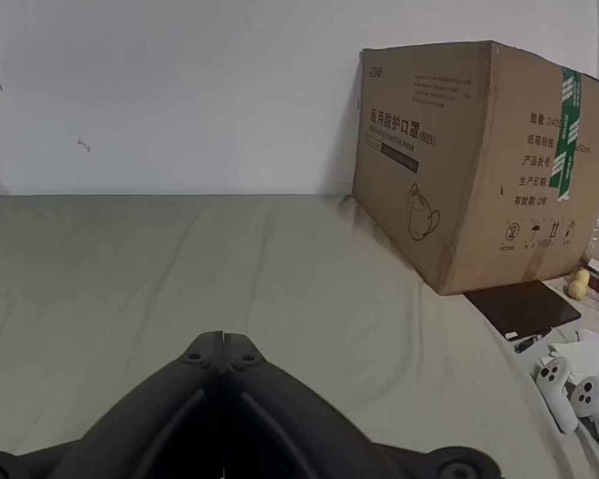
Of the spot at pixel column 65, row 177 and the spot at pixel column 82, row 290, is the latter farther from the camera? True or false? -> False.
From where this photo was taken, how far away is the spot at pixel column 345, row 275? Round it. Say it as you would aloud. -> Seventy-two centimetres.
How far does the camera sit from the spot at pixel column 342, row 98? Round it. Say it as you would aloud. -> One hundred six centimetres.
